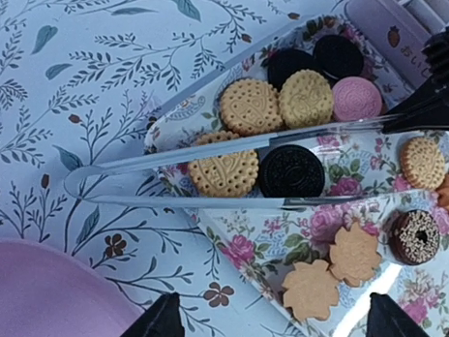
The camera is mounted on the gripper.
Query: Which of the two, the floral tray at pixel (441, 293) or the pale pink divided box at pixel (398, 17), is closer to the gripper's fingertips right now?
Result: floral tray
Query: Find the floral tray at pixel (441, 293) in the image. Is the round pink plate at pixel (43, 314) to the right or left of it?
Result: left
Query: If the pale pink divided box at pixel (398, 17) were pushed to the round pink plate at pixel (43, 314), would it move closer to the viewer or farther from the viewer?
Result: closer
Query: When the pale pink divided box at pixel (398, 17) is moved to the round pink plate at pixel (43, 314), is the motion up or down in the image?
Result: down
